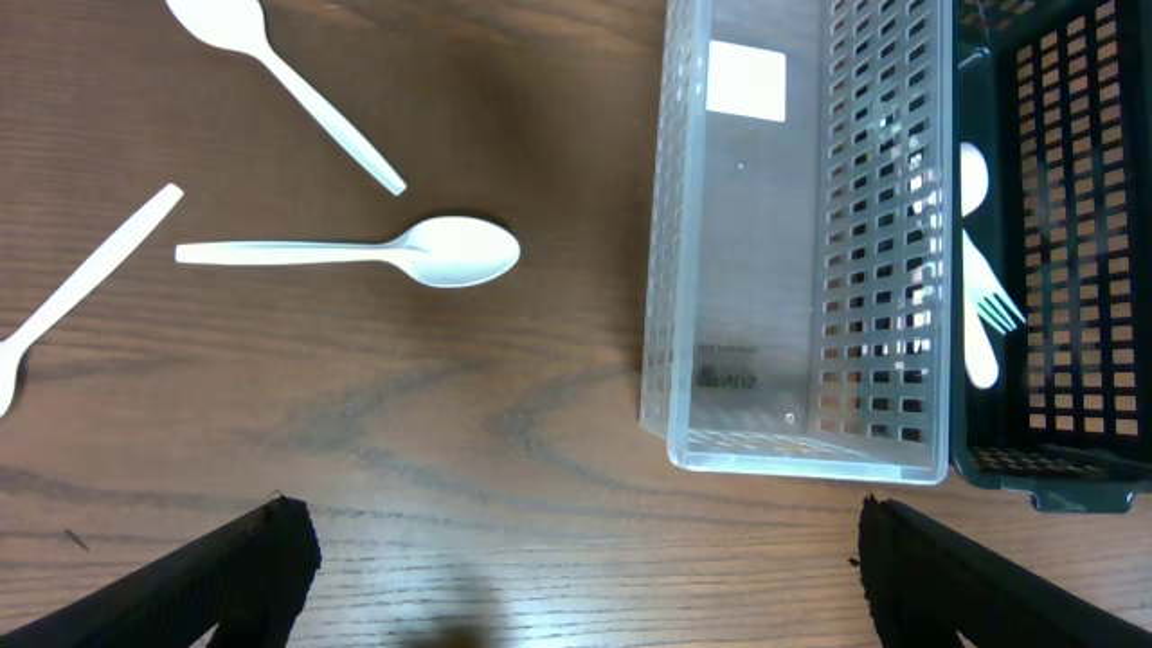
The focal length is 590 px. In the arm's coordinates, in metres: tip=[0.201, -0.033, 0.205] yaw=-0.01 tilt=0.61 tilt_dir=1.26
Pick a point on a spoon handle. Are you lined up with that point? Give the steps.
Spoon handle: pixel (337, 126)
Where the gripper would land if it went straight down: (494, 440)
Offset right in the picture ≈ -0.087 m
Offset up in the picture ≈ 0.161 m
Picture right, in the arm's axes = (cos(yaw), sin(yaw)) = (cos(-0.01), sin(-0.01)) = (1.000, -0.010)
Picture up, in the arm's axes = (-sin(yaw), cos(yaw)) = (0.010, 1.000)
Move = offset right × picture right + offset up × picture up = -0.087 × (1.000, -0.010) + 0.161 × (0.010, 1.000) = (-0.085, 0.162) m
New position = tip + move = (0.201, -0.033) + (-0.085, 0.162) = (0.116, 0.129) m
Distance to move = √((-0.085)² + 0.162²) = 0.183 m
Lined up (within 0.02 m)? 0.183 ≥ 0.02, so no
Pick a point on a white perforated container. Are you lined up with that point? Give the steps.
White perforated container: pixel (801, 251)
Where the gripper would land if it went straight down: (494, 440)
Offset right in the picture ≈ 0.180 m
Offset up in the picture ≈ 0.111 m
Picture right, in the arm's axes = (cos(yaw), sin(yaw)) = (cos(-0.01), sin(-0.01)) = (1.000, -0.010)
Picture up, in the arm's axes = (-sin(yaw), cos(yaw)) = (0.010, 1.000)
Move = offset right × picture right + offset up × picture up = 0.180 × (1.000, -0.010) + 0.111 × (0.010, 1.000) = (0.181, 0.109) m
New position = tip + move = (0.201, -0.033) + (0.181, 0.109) = (0.382, 0.076) m
Distance to move = √(0.181² + 0.109²) = 0.211 m
Lined up (within 0.02 m)? 0.211 ≥ 0.02, so no
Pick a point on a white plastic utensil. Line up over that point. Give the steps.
White plastic utensil: pixel (130, 234)
Where the gripper would land if it went straight down: (494, 440)
Offset right in the picture ≈ -0.179 m
Offset up in the picture ≈ 0.098 m
Picture right, in the arm's axes = (cos(yaw), sin(yaw)) = (cos(-0.01), sin(-0.01)) = (1.000, -0.010)
Picture up, in the arm's axes = (-sin(yaw), cos(yaw)) = (0.010, 1.000)
Move = offset right × picture right + offset up × picture up = -0.179 × (1.000, -0.010) + 0.098 × (0.010, 1.000) = (-0.178, 0.100) m
New position = tip + move = (0.201, -0.033) + (-0.178, 0.100) = (0.023, 0.067) m
Distance to move = √((-0.178)² + 0.100²) = 0.204 m
Already lined up (within 0.02 m)? 0.204 ≥ 0.02, so no
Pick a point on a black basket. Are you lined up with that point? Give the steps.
Black basket: pixel (1053, 56)
Where the gripper would land if it went straight down: (494, 440)
Offset right in the picture ≈ 0.328 m
Offset up in the picture ≈ 0.230 m
Picture right, in the arm's axes = (cos(yaw), sin(yaw)) = (cos(-0.01), sin(-0.01)) = (1.000, -0.010)
Picture up, in the arm's axes = (-sin(yaw), cos(yaw)) = (0.010, 1.000)
Move = offset right × picture right + offset up × picture up = 0.328 × (1.000, -0.010) + 0.230 × (0.010, 1.000) = (0.330, 0.227) m
New position = tip + move = (0.201, -0.033) + (0.330, 0.227) = (0.531, 0.194) m
Distance to move = √(0.330² + 0.227²) = 0.401 m
Lined up (within 0.02 m)? 0.401 ≥ 0.02, so no
